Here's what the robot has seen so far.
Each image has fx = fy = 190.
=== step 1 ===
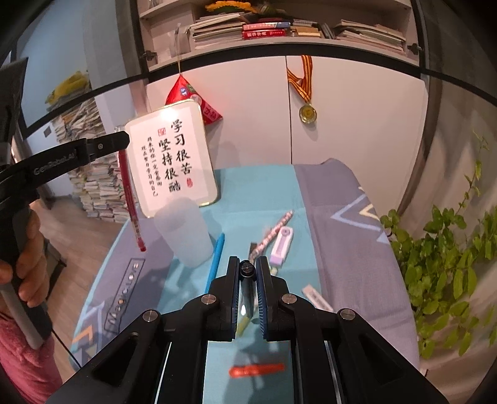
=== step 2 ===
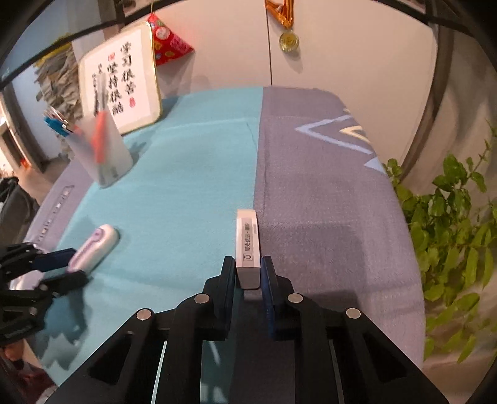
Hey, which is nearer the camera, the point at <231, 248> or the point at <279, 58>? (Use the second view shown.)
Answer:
The point at <231, 248>.
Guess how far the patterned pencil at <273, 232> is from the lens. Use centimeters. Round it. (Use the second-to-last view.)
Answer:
33 cm.
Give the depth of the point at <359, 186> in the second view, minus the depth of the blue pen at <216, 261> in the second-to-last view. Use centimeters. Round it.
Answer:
-14 cm.
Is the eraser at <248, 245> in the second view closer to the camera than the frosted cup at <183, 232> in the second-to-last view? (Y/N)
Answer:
Y.
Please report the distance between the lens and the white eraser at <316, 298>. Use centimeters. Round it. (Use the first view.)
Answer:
23 cm.
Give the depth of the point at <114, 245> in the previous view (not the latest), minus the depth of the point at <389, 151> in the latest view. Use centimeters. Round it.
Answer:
-18 cm.
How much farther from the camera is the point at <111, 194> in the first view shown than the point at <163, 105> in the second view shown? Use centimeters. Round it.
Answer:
68 cm.
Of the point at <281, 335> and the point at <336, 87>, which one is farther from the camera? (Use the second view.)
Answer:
The point at <336, 87>.
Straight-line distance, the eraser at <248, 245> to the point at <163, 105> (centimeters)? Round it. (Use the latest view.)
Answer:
41 cm.
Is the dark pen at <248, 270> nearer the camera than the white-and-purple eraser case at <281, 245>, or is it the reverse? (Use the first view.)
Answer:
The dark pen.
